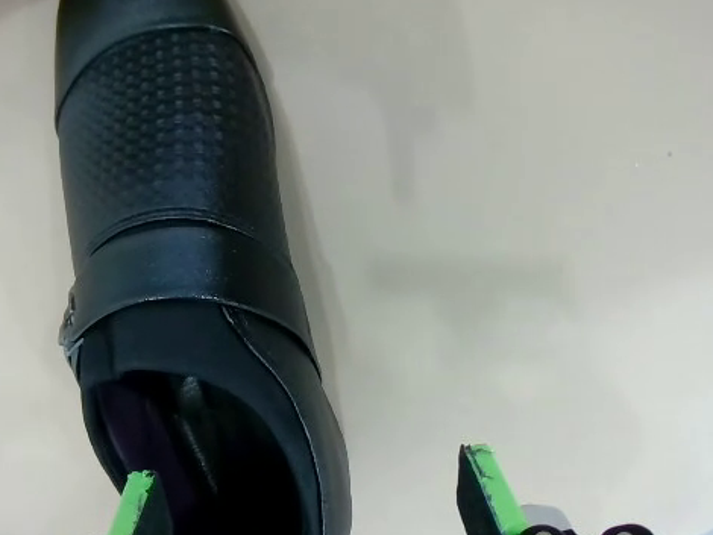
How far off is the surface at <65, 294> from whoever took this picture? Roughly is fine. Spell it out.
Twenty-three centimetres.
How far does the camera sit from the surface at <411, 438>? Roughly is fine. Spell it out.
Twenty-four centimetres.
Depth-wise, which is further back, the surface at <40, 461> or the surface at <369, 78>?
The surface at <40, 461>.
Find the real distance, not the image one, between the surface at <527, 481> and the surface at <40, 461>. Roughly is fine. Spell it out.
Twenty-five centimetres.
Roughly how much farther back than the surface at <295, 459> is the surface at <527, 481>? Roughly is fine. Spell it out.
Ten centimetres.
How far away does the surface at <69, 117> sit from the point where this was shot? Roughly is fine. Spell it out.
Seventeen centimetres.
